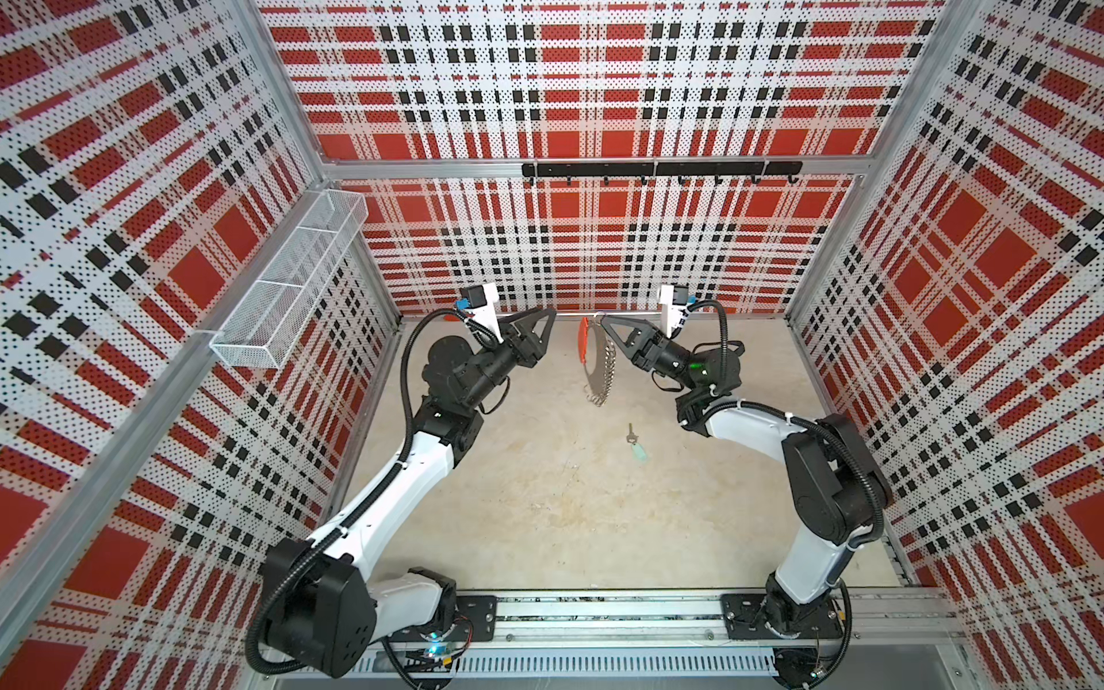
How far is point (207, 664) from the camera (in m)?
0.64
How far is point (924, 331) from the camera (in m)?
0.81
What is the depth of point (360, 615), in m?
0.43
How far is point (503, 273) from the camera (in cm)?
119.6
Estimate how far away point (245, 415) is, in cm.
72.6
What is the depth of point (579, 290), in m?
1.25
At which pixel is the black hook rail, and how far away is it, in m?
(568, 170), 0.909 m
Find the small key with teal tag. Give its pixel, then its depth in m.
(632, 437), 0.993 m
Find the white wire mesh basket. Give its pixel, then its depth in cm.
(260, 332), 69.7 cm
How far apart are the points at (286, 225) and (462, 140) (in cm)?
38.5
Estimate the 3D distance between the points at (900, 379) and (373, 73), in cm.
120.8
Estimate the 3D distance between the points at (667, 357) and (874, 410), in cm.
59.2
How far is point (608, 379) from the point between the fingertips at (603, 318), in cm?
10.4
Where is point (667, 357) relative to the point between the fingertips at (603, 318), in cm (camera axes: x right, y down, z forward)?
10.5, 6.4, -0.8
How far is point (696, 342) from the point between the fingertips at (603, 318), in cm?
15.8
